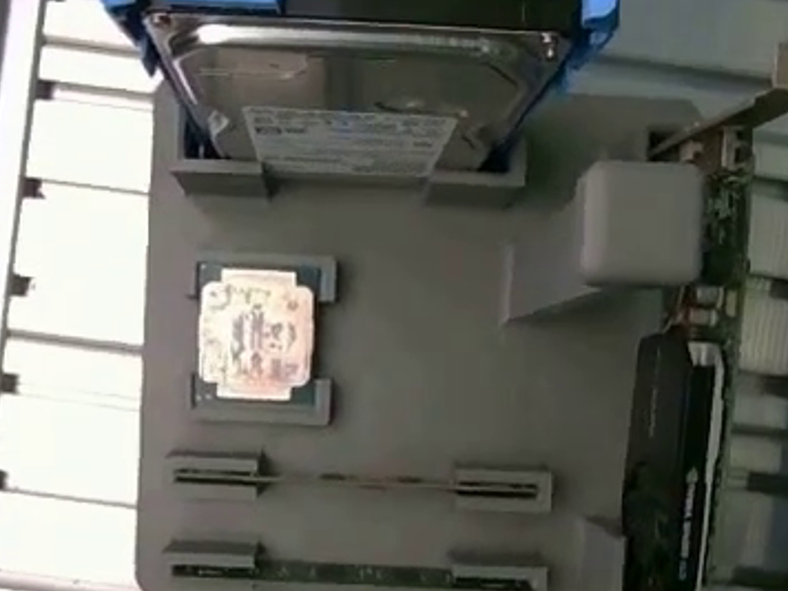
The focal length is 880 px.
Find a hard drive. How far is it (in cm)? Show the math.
Pixel: (350, 56)
Endpoints: (130, 34), (575, 69)
Span in the image = sqrt((575 - 130)**2 + (69 - 34)**2) = 446 px
True span ~ 11.0 cm
Depth = focal length * true span / span in the image = 880 * 11.0 / 446 = 21.7 cm
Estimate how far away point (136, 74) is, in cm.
34.9
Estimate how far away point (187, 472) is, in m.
0.322
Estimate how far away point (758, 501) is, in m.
0.358
